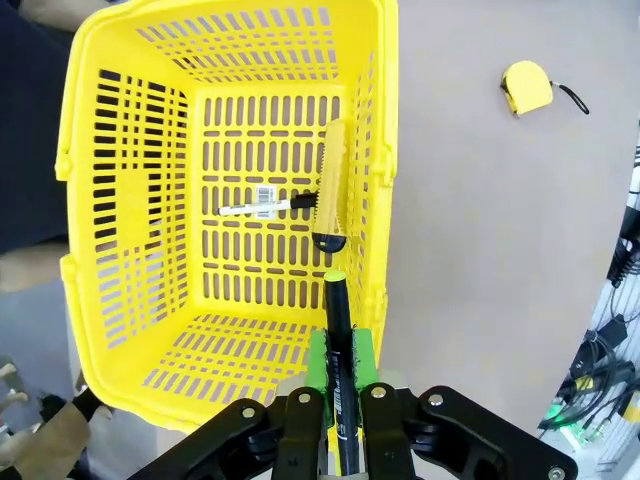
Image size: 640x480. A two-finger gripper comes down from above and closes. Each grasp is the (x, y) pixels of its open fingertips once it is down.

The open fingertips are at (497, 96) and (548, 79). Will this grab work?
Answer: Yes

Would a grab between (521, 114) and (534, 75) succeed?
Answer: No

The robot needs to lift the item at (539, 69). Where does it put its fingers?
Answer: [[493, 74], [552, 104]]

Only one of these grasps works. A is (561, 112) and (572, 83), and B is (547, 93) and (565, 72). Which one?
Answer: A

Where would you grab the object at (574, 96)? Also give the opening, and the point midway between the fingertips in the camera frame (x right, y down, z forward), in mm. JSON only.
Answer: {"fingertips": [[559, 114], [577, 85]], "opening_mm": 53, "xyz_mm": [310, -175, 346]}

